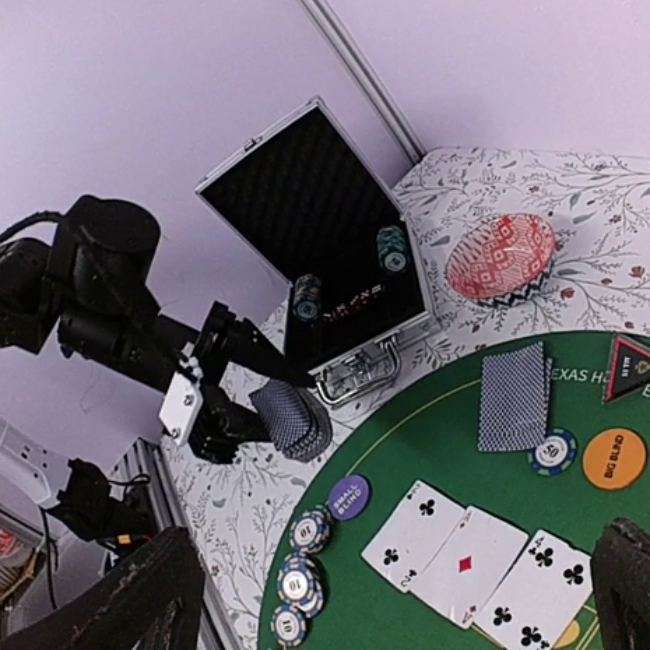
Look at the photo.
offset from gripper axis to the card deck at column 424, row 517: 27 mm right / 224 mm down
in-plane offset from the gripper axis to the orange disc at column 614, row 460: 164 mm right / 146 mm down
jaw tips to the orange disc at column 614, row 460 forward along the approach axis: 175 mm
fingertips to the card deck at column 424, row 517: 301 mm
